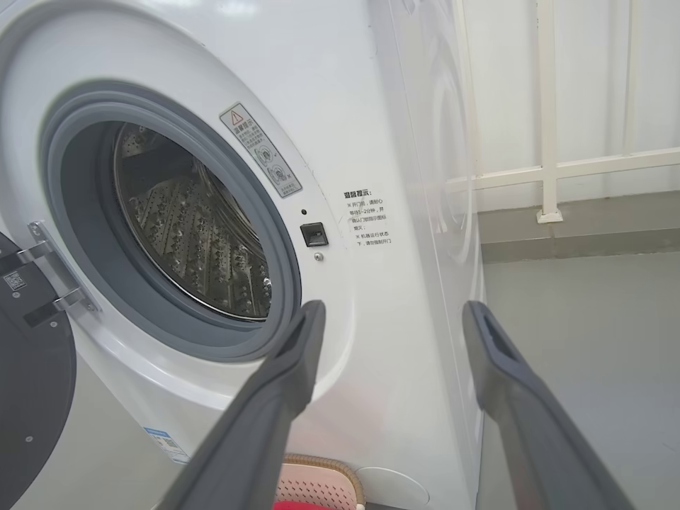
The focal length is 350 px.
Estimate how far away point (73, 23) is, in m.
0.252
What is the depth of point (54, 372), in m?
0.411
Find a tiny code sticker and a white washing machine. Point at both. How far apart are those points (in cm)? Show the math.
Tiny code sticker: pixel (369, 225), depth ≈ 25.6 cm
White washing machine: pixel (205, 147), depth ≈ 28.0 cm
Difference across the image ≈ 15.2 cm
Depth difference = 28.0 - 25.6 = 2.4 cm
Straight-line distance = sqrt(difference across the image^2 + depth difference^2) = sqrt(15.2^2 + 2.4^2) = 15.4 cm
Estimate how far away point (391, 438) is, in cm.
37.6
